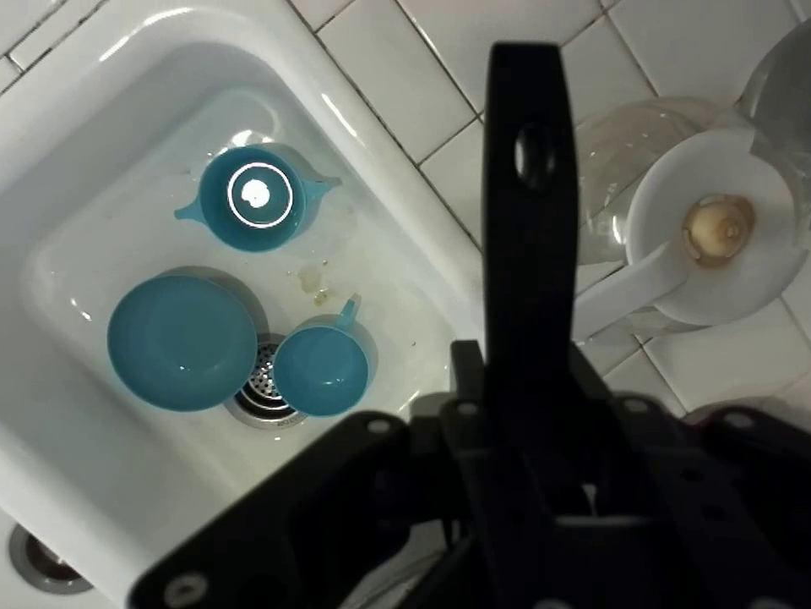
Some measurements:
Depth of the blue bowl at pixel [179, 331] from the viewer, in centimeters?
64.7 centimeters, roughly.
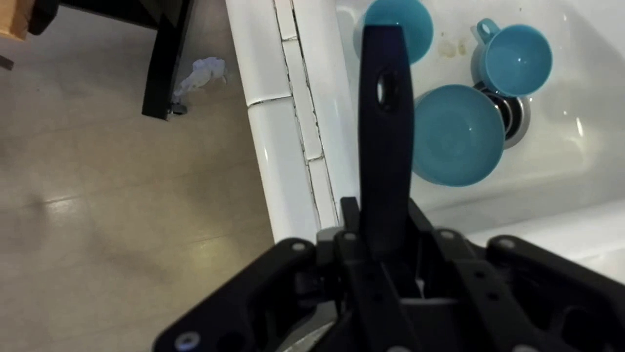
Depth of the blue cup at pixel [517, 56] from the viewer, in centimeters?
53.1 centimeters, roughly.
